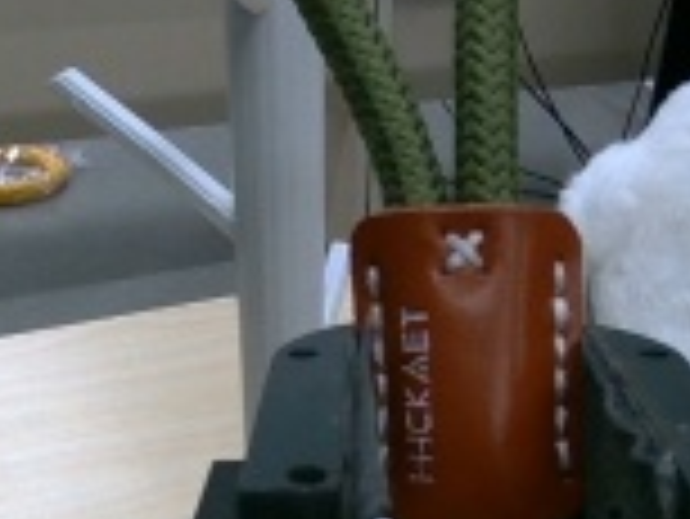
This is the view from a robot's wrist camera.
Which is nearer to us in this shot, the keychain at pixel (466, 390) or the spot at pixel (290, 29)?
The keychain at pixel (466, 390).

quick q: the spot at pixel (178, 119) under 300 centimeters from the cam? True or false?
True.

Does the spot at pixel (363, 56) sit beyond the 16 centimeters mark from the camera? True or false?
False.

